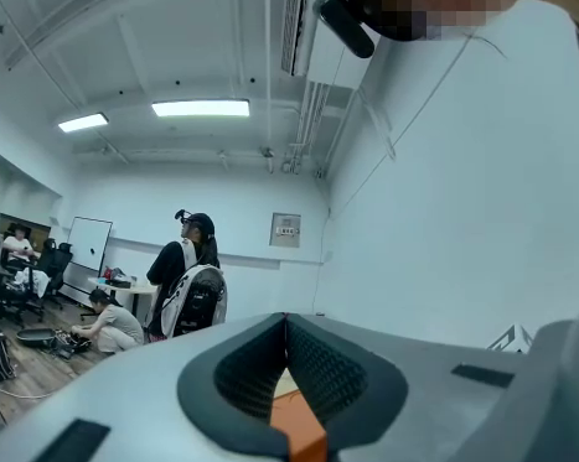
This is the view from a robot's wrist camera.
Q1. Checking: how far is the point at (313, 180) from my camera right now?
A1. 327 cm

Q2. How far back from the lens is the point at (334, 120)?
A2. 227 cm

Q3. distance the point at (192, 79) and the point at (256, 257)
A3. 272 cm

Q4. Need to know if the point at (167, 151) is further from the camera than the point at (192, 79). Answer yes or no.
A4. Yes

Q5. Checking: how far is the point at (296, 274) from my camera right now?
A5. 284 cm

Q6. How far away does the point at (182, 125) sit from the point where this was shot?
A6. 257 cm

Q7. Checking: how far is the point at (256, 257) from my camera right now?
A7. 285 cm

